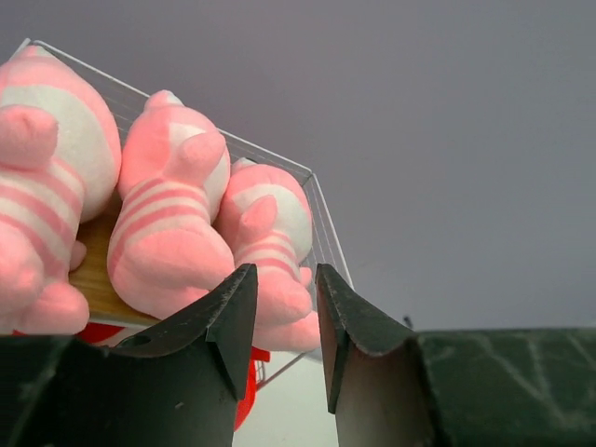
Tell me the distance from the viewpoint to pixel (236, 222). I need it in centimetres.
31 centimetres
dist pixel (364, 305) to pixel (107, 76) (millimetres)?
348 millimetres
